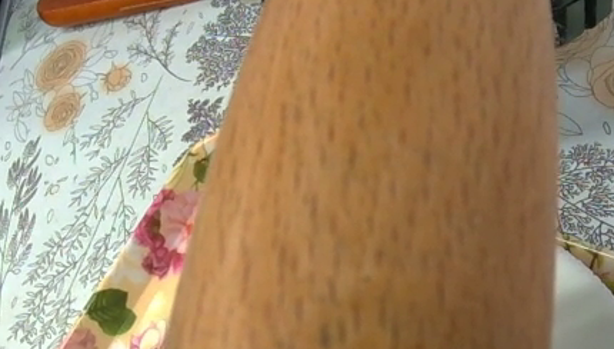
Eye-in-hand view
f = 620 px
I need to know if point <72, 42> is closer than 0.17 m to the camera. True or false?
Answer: False.
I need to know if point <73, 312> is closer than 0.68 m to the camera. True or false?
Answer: True.
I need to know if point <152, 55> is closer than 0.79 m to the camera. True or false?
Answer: True.
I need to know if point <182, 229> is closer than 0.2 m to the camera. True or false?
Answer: False.
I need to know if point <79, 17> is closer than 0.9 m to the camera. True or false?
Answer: True.
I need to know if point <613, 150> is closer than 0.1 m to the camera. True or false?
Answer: False.
